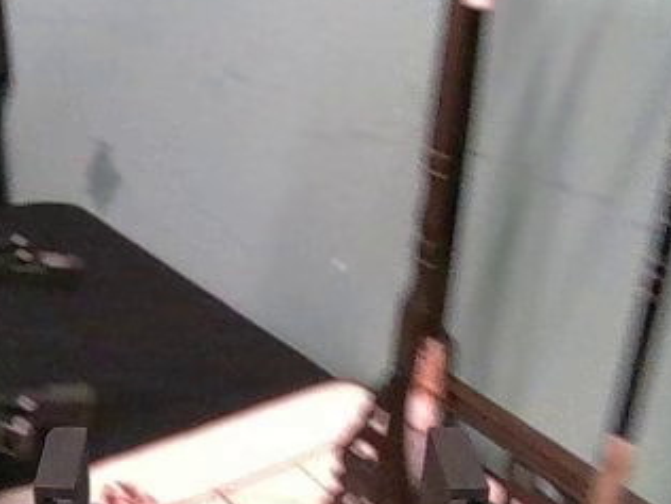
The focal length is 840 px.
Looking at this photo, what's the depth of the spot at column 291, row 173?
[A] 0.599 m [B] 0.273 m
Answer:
A
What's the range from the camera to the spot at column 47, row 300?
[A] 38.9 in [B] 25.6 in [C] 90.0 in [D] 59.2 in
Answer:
B
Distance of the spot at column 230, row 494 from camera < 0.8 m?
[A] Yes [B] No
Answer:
A
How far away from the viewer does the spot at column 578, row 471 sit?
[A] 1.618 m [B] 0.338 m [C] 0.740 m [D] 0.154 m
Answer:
B
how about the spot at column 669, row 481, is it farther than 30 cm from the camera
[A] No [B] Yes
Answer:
B
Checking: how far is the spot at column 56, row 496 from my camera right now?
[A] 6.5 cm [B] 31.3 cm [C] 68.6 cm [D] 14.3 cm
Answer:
D
